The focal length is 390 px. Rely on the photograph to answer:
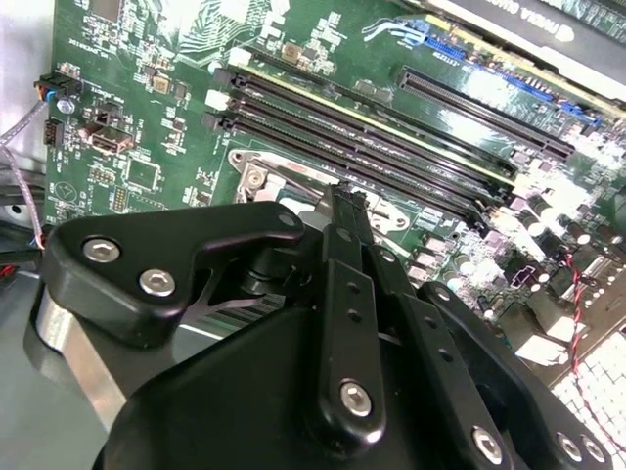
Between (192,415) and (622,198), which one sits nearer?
(192,415)

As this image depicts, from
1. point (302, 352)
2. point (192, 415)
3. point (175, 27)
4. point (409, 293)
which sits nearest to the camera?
point (192, 415)

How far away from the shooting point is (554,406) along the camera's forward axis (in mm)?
89

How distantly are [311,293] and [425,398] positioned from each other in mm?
37

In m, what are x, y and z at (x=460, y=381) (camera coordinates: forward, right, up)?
(0.078, 0.030, -0.030)

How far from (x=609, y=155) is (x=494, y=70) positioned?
0.077 m

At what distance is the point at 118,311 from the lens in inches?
2.64

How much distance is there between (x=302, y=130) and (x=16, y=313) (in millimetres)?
190

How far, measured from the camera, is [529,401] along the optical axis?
8.7 centimetres

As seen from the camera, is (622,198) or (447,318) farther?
(622,198)

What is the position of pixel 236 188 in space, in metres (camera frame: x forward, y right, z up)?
(0.208, -0.041, 0.024)

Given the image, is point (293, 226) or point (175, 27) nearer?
point (293, 226)

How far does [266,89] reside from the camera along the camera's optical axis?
178 mm

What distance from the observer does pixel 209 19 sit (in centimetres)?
16.9

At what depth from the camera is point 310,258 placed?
0.368 feet

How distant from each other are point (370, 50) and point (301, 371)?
0.487 feet

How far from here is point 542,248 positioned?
214mm

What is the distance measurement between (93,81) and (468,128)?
0.182m

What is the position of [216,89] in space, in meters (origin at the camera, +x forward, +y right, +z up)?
(0.168, -0.042, 0.063)

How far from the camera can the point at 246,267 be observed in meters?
0.107

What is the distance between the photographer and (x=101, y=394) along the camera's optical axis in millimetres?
67

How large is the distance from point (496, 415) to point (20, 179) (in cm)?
22.4

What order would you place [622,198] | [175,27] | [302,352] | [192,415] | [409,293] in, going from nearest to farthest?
[192,415], [302,352], [409,293], [175,27], [622,198]
